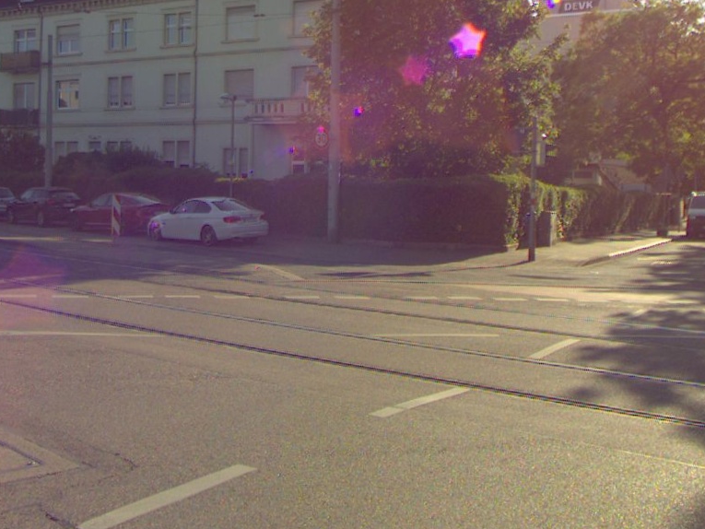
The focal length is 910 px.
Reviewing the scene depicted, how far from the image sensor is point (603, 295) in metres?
14.6

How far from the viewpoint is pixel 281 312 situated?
1121 centimetres

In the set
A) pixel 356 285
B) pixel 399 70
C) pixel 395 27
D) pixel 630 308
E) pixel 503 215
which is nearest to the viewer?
pixel 630 308

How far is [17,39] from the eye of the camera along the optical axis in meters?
59.2

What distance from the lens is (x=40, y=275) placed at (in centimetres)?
1437

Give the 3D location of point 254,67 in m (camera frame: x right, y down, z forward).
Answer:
(-5.55, -10.71, 50.60)

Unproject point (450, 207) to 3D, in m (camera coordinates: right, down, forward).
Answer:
(2.60, -1.54, 25.67)

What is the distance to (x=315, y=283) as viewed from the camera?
14768mm

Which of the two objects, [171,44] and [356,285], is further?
[171,44]

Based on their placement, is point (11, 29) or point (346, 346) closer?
point (346, 346)

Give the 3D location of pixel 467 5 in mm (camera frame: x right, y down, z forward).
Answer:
(3653, -8033, 29631)

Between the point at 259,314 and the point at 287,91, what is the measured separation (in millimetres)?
40304

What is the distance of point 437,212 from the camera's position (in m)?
25.7

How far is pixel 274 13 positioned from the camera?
164 feet

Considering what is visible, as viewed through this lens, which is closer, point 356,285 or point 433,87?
point 356,285

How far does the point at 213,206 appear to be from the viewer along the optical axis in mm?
26282

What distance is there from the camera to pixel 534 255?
23859mm

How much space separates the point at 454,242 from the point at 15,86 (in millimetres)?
43127

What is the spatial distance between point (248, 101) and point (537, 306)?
38.1 metres

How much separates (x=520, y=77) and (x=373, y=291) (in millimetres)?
18210

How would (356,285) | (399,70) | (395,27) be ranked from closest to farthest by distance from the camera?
1. (356,285)
2. (399,70)
3. (395,27)

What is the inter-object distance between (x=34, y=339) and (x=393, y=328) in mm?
3977

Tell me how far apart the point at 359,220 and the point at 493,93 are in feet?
26.9
